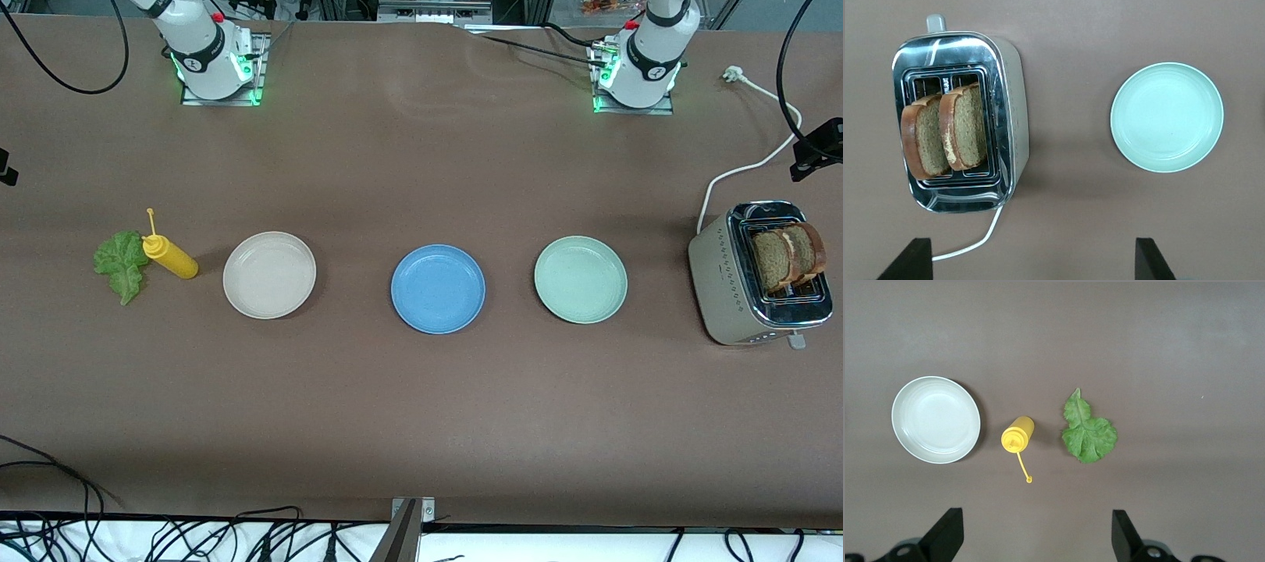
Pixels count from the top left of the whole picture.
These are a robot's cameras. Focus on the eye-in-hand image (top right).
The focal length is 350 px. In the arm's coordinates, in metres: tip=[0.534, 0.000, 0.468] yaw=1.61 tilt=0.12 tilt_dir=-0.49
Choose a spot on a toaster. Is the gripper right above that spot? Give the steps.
Toaster: at (1013, 109)
Where the gripper would land: (1065, 98)
Offset right in the picture ≈ -0.071 m
Offset up in the picture ≈ 0.006 m, after correcting for the viewing angle (in raw pixels, the point is below the landing spot)
Picture right, in the arm's axes = (cos(yaw), sin(yaw)) = (cos(1.61), sin(1.61)) = (-0.039, 0.999)
Picture up, in the arm's axes = (-sin(yaw), cos(yaw)) = (-0.999, -0.039)
Move = offset right · picture right + offset up · picture up = -0.071 · (-0.039, 0.999) + 0.006 · (-0.999, -0.039) = (-0.003, -0.071) m
Goal = tip + move = (0.534, 0.000) + (-0.003, -0.071) = (0.531, -0.071) m
Length of the move = √((-0.003)² + (-0.071)²) = 0.071 m
Lined up (within 0.02 m)? 0.071 ≥ 0.02, so no
